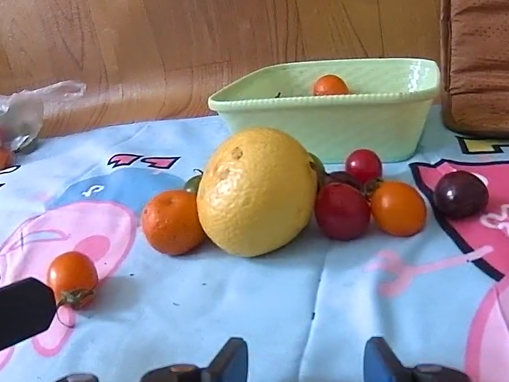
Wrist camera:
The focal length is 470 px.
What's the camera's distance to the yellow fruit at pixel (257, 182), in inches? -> 8.5 in
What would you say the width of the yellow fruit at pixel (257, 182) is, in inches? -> 2.3 in
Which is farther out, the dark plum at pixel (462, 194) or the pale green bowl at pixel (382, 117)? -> the pale green bowl
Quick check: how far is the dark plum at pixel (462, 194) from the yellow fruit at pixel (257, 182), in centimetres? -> 11.2 cm
